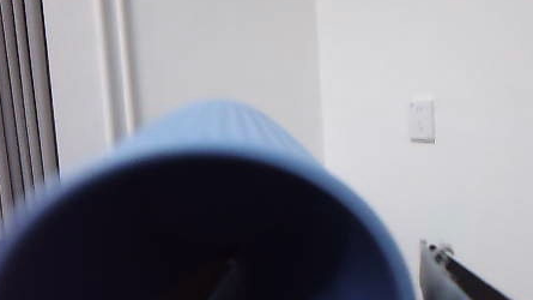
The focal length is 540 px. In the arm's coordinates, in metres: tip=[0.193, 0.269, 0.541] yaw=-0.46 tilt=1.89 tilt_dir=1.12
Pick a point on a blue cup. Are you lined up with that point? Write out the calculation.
Blue cup: pixel (249, 229)
Going straight down, the gripper lands at: (345, 291)
Gap right in the picture ≈ -0.030 m
Gap up in the picture ≈ 0.052 m
Picture right, in the arm's axes = (cos(yaw), sin(yaw)) = (cos(-0.46), sin(-0.46)) = (0.896, -0.444)
Picture up, in the arm's axes = (-sin(yaw), cos(yaw)) = (0.444, 0.896)
Move = gap right · picture right + gap up · picture up = -0.030 · (0.896, -0.444) + 0.052 · (0.444, 0.896) = (-0.004, 0.060) m
Goal = tip + move = (0.193, 0.269) + (-0.004, 0.060) = (0.189, 0.329) m
Length of the move = √((-0.004)² + 0.060²) = 0.060 m
Lined up (within 0.02 m)? 0.060 ≥ 0.02, so no
